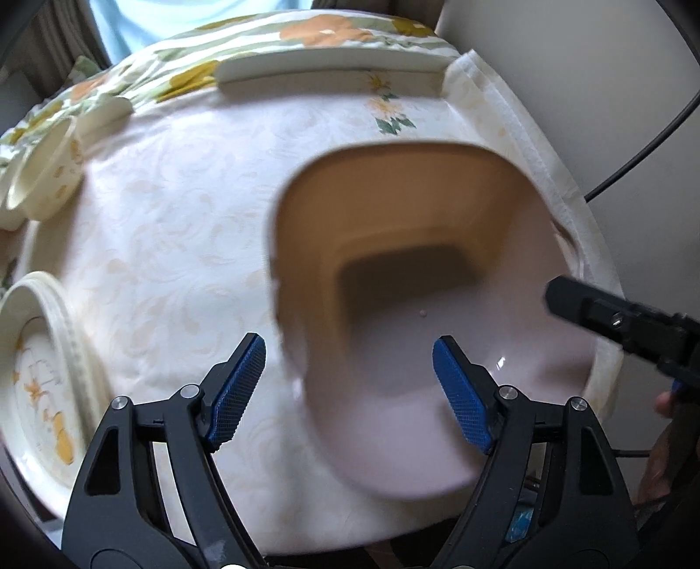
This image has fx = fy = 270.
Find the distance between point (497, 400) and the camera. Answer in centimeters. 6.7 cm
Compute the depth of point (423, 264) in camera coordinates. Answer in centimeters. 15.9 cm
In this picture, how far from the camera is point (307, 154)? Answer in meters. 0.190 m
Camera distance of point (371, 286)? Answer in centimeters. 15.1 cm
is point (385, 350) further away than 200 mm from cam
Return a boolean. false
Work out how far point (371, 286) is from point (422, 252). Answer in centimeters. 4.0 cm
